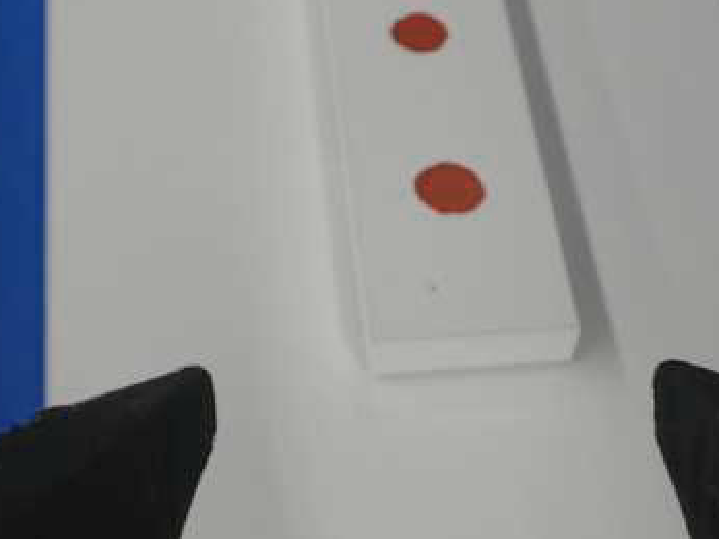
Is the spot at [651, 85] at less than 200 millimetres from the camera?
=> no
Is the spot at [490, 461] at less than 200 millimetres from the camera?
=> no
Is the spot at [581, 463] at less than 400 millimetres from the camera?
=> yes
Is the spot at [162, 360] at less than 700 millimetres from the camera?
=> yes
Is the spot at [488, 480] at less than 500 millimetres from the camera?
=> yes
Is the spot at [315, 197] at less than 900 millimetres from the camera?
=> yes
